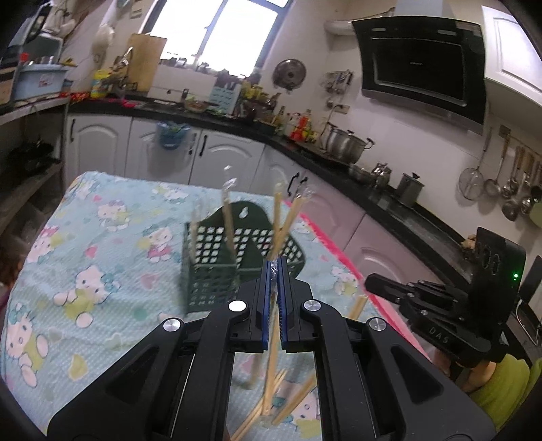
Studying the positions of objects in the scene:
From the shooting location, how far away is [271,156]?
1.21 m

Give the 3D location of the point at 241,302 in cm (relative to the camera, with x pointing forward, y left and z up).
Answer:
(7.7, 1.1, -3.4)

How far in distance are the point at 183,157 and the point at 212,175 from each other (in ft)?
0.70

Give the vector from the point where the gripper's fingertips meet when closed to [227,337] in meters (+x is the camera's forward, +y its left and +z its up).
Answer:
(-0.070, 0.014, -0.006)

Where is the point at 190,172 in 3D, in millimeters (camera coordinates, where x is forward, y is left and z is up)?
(1147, 471, 257)

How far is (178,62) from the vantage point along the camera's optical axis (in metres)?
1.18

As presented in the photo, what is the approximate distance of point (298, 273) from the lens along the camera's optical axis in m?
0.32

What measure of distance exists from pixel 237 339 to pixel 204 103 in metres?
1.55

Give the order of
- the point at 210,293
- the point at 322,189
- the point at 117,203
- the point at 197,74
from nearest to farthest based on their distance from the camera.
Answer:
the point at 210,293
the point at 117,203
the point at 322,189
the point at 197,74

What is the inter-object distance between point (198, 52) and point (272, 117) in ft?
2.83

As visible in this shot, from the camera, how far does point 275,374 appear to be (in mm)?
228

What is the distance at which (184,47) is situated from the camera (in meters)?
1.15

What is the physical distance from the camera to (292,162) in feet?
3.38

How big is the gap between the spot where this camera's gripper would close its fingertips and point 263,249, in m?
0.23

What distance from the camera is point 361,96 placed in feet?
4.20

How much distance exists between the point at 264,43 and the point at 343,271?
189.2cm

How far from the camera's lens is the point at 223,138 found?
1124 millimetres

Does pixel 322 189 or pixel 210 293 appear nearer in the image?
pixel 210 293

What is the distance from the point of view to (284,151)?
3.501ft

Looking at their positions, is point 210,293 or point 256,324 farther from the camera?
point 210,293

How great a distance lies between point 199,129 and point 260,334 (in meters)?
1.17

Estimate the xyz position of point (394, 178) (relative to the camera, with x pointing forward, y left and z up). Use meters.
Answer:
(1.082, -0.745, 0.228)

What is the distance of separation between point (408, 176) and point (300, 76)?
4.254 feet

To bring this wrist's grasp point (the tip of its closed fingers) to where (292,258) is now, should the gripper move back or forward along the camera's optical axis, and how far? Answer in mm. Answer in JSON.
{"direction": "forward", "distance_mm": 203}

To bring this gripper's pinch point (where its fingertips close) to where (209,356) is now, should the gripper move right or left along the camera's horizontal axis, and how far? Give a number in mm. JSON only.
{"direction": "left", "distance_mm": 18}

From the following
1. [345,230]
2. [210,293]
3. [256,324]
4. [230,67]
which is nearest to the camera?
[256,324]

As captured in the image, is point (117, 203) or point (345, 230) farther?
point (345, 230)
